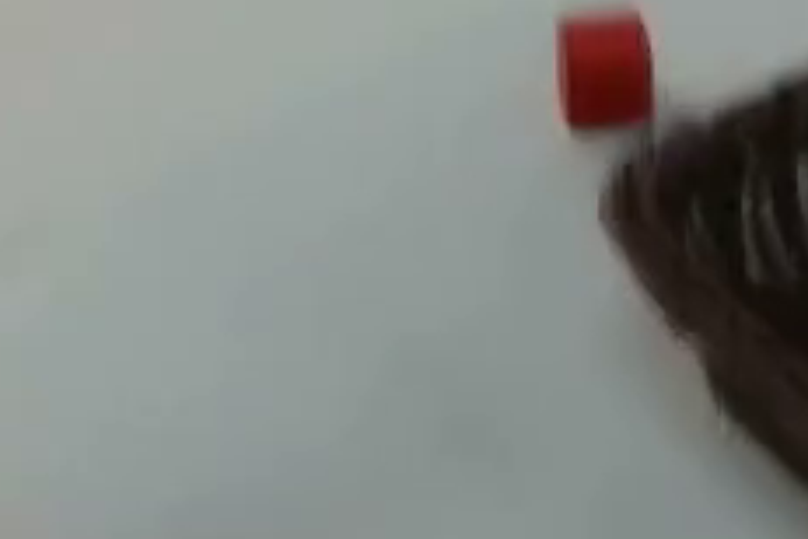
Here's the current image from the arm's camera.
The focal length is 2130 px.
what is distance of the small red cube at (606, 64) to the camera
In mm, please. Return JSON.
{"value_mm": 691}
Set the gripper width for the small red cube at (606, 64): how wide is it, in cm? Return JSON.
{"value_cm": 3.0}
